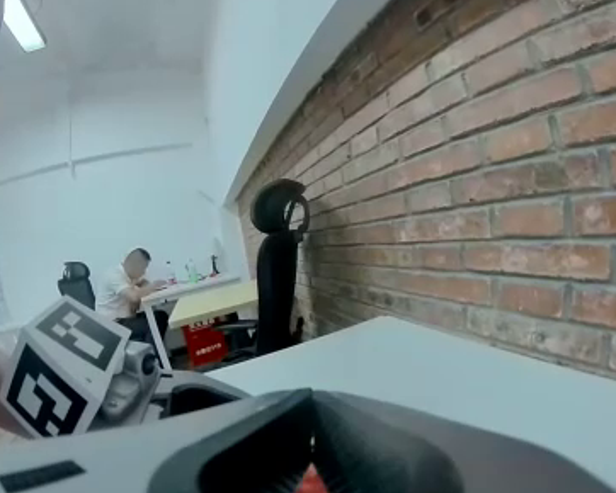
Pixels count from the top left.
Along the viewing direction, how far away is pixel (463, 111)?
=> ~13.9 inches
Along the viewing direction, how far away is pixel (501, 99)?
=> ~11.5 inches
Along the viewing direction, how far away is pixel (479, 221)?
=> ~14.5 inches
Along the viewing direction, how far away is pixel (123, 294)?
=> ~63.9 inches
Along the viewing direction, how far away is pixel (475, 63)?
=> ~12.3 inches
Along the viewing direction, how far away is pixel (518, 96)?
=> ~10.6 inches
